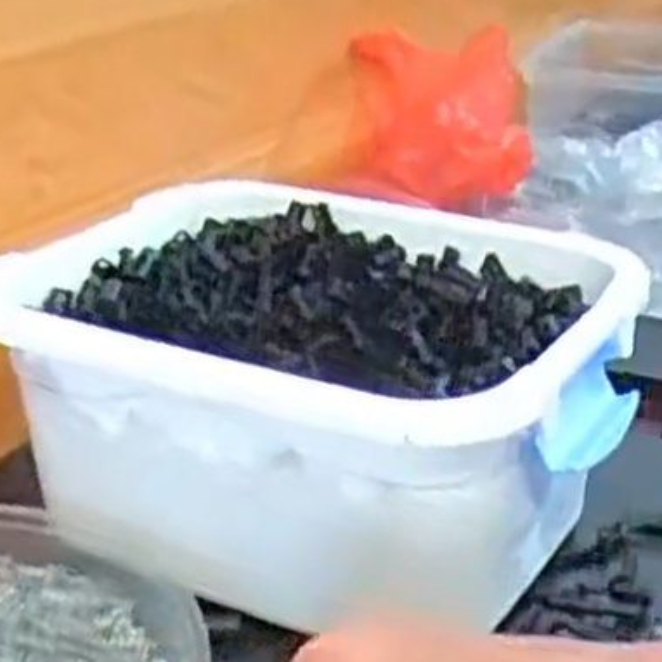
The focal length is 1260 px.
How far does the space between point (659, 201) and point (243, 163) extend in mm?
286

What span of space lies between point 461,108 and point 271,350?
1.052 ft

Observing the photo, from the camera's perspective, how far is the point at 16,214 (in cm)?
63.7

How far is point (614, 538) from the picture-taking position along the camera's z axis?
55.0cm

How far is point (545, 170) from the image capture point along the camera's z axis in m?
0.916

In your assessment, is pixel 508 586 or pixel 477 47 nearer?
pixel 508 586

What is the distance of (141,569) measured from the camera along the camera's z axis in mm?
524

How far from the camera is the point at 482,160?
84.8cm

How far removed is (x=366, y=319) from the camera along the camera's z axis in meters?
0.572

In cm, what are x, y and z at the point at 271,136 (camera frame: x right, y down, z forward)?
(-3.8, -12.4, 80.2)

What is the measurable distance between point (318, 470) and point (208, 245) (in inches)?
6.99

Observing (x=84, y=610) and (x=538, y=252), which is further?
(x=538, y=252)

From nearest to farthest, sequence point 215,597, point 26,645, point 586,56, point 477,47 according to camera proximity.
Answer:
point 26,645
point 215,597
point 477,47
point 586,56

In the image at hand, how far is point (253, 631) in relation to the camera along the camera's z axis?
0.505 meters

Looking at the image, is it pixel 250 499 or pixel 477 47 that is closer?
pixel 250 499

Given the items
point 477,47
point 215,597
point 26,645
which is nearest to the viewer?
point 26,645

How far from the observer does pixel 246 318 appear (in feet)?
1.908

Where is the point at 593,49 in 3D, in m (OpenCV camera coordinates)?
(0.232, -0.249, 1.088)

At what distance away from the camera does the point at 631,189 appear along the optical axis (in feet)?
2.777

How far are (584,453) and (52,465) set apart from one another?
0.216 m

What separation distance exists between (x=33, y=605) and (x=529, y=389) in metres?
0.199

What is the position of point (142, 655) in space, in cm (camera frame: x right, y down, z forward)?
(-6.8, 11.8, 46.8)

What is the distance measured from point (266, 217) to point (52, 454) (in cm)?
16.5
